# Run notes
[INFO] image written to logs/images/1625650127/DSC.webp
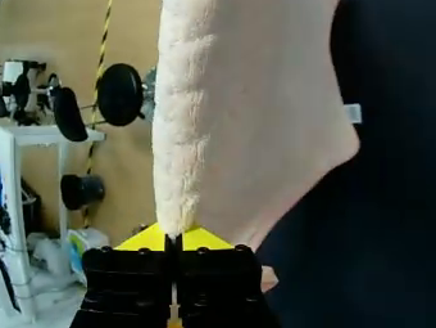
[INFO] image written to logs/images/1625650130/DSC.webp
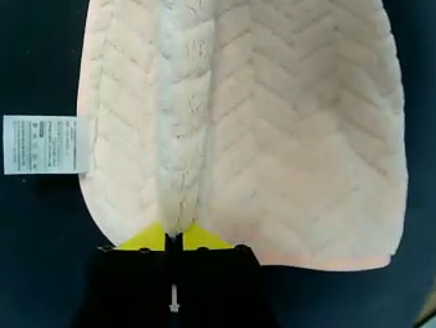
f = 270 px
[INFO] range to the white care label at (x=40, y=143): 0.1 m
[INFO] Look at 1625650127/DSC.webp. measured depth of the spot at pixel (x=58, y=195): 2.1 m
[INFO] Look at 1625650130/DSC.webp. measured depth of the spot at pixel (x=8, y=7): 0.1 m
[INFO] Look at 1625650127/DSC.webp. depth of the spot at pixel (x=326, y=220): 0.5 m
